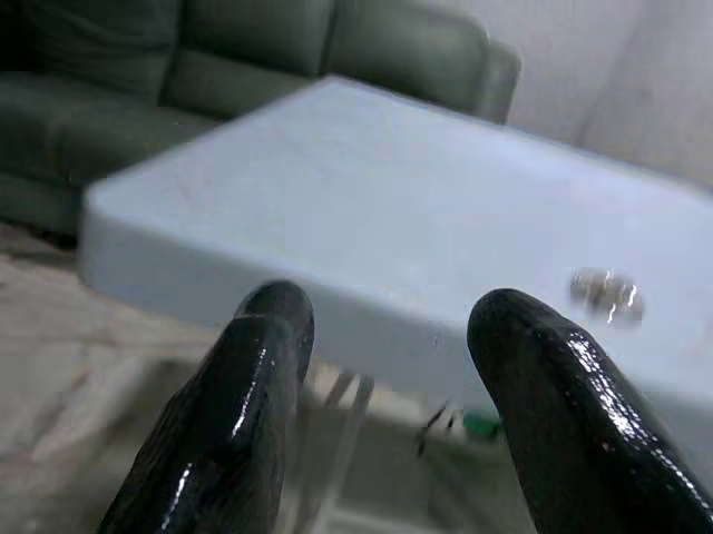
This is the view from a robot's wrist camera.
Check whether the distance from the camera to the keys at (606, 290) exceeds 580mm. no
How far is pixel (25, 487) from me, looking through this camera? 78.7cm
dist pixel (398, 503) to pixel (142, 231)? 88.4cm
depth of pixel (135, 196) 21.6cm
